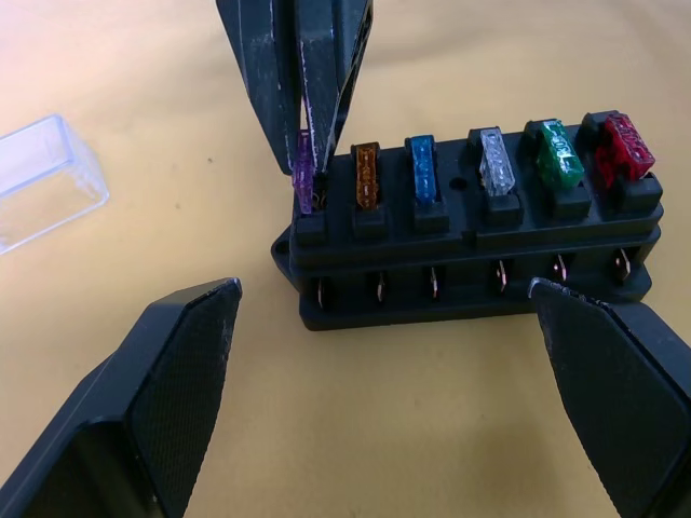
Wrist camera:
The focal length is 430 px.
**How broad is the fuse box?**
1.9 inches

**Give me the depth of the red fuse at 622,153.**
3.9 inches

**The fuse box at 423,231 and the blue fuse at 421,146: distance?**
0.8 inches

